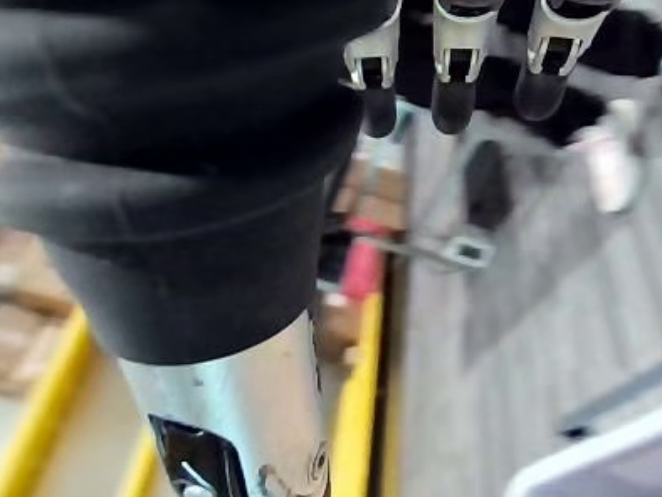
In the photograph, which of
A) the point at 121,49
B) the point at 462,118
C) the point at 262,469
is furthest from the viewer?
the point at 462,118

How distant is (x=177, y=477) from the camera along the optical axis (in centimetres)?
7.3

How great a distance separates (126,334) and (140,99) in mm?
27

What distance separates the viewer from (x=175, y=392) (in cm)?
6.4

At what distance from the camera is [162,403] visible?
0.065 m

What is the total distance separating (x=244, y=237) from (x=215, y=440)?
0.029 metres

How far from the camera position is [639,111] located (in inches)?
37.10

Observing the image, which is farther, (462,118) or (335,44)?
(462,118)

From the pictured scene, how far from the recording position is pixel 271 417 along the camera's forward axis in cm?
7.0

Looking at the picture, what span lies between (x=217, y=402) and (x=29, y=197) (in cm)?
3.1

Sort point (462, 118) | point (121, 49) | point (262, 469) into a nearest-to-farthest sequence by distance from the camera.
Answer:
point (121, 49) < point (262, 469) < point (462, 118)

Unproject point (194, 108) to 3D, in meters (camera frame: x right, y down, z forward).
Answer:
(-0.013, -0.013, 0.050)

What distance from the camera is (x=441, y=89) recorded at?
0.584 feet

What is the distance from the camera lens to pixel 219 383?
0.209 ft

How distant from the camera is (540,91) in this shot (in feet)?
0.586

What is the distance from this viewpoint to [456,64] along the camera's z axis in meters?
0.160

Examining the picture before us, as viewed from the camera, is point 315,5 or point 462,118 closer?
point 315,5

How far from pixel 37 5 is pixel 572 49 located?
0.474ft

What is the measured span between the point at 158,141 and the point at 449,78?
0.434ft

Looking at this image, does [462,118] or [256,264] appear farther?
[462,118]

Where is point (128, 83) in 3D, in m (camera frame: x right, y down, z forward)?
(-0.017, -0.014, 0.046)

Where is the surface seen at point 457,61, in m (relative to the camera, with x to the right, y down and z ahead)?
(0.040, -0.060, 0.158)
